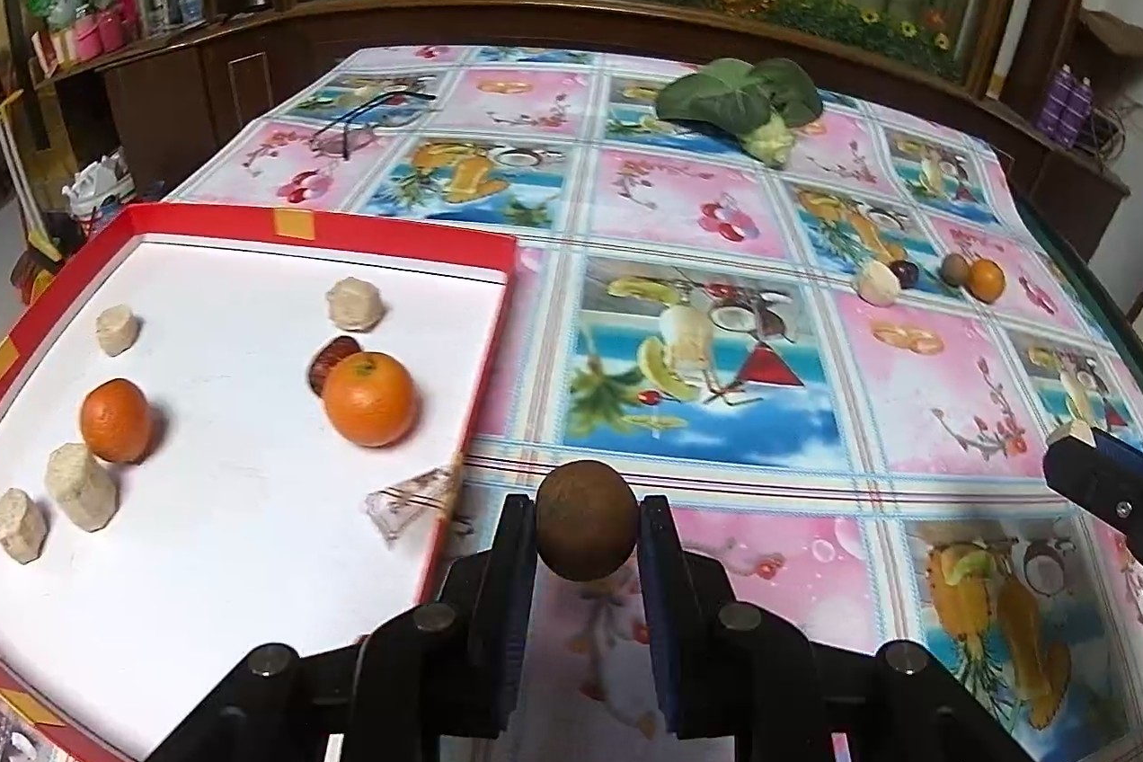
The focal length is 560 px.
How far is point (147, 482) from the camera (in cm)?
16.0
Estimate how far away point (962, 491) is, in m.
0.206
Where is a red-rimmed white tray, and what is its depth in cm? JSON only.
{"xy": [240, 536], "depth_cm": 15.6}
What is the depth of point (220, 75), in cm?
100.7
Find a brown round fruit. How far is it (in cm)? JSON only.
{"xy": [584, 500], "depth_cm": 11.3}
